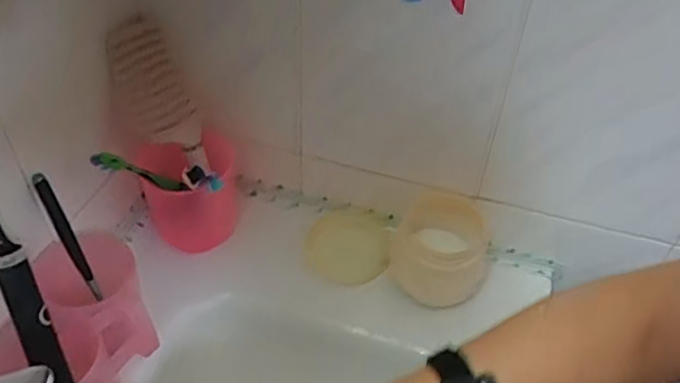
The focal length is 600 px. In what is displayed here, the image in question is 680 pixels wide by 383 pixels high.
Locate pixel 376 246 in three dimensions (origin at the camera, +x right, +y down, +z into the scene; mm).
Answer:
(42, 64, 704)

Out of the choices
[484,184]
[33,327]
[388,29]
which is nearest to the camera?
[33,327]

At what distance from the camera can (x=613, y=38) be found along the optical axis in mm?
488

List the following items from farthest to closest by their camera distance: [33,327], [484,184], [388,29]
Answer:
[484,184] > [388,29] > [33,327]

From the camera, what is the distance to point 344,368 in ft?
2.088

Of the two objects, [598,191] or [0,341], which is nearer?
[0,341]

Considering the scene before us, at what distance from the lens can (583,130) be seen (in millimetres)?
549

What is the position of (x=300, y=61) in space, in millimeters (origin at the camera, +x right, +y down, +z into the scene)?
(-40, -130, 606)

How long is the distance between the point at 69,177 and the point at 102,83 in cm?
9.9

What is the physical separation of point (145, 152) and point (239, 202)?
0.150 meters

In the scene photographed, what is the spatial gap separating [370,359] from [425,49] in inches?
12.46

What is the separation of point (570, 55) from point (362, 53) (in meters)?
0.182

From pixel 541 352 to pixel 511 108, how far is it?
25.6 cm

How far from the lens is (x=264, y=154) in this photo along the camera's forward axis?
70.1 cm

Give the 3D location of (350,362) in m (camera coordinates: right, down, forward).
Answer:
(0.011, 0.180, 0.633)

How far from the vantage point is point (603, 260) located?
63.8 cm

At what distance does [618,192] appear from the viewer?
22.74 inches

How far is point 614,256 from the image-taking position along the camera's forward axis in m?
0.629

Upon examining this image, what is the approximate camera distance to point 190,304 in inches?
25.13

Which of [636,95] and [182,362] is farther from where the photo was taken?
[182,362]

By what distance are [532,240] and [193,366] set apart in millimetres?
391

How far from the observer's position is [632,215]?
23.21 inches
